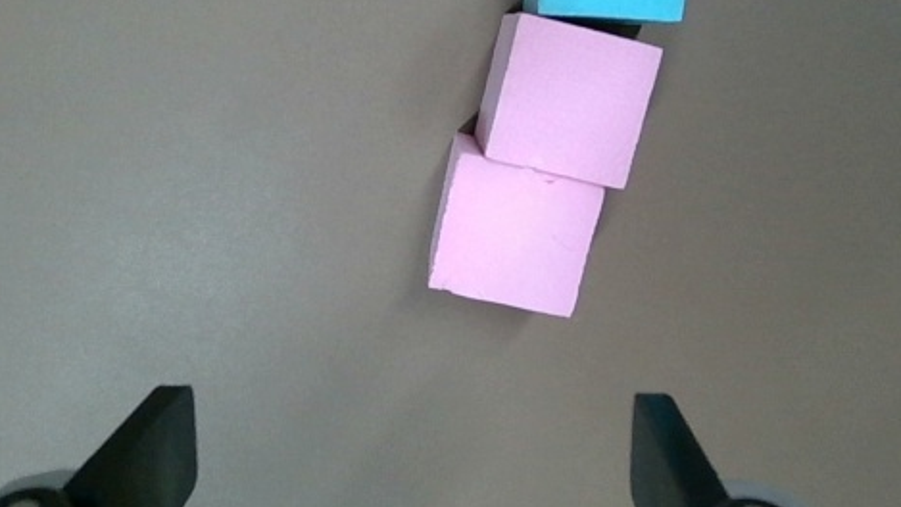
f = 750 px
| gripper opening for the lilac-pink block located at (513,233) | 6 cm. |
